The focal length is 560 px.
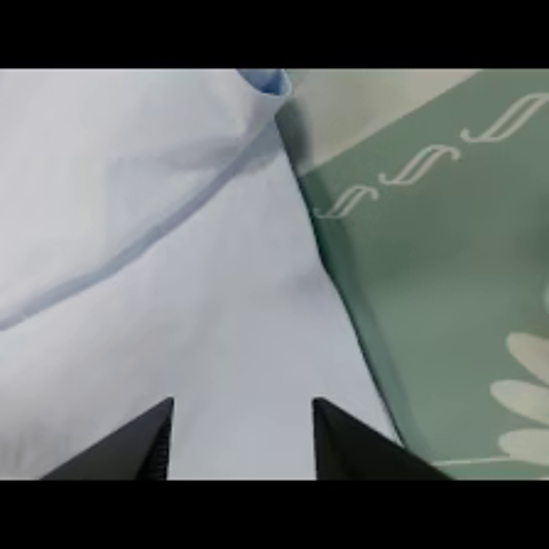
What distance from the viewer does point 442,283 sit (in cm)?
21.9

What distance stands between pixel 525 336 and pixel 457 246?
0.04m

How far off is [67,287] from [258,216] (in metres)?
0.18

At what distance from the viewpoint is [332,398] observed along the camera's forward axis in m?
0.27

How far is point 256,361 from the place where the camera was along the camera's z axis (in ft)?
0.98

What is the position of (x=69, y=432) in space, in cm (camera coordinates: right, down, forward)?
(-12.2, 9.2, 40.6)

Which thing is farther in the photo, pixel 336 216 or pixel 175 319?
pixel 175 319

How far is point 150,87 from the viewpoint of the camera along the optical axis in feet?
0.98

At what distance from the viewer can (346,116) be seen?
22.8cm

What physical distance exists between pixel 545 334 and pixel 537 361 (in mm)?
11

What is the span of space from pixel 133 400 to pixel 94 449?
239 millimetres

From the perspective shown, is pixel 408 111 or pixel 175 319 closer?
pixel 408 111

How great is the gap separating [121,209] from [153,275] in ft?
0.15

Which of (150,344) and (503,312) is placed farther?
(150,344)

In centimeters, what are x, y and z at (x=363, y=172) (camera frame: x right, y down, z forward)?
(5.1, -5.4, 22.9)

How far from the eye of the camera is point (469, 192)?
203 millimetres

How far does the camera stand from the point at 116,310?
1.217 feet

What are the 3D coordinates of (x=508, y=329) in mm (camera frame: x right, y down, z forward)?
(99, 9, 206)

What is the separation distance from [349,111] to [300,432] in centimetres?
15.9

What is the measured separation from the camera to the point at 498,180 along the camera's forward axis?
7.67 inches

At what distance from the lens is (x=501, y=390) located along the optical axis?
21.3 cm
